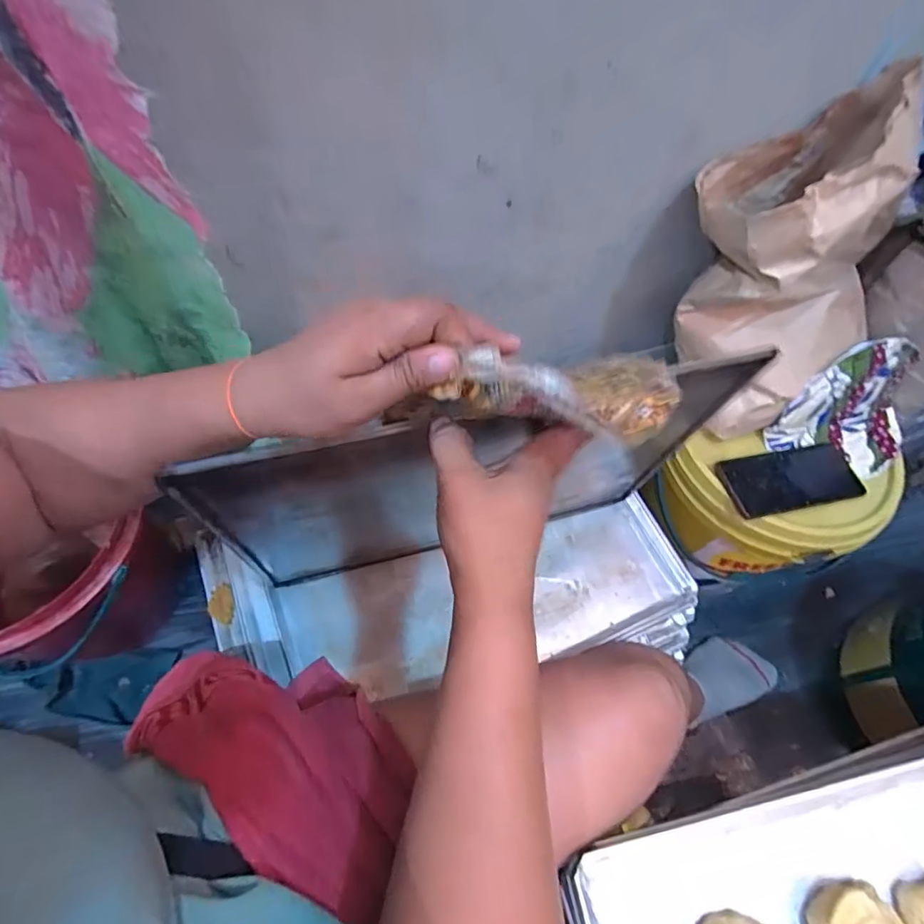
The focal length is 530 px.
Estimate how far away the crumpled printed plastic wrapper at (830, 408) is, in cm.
61.2
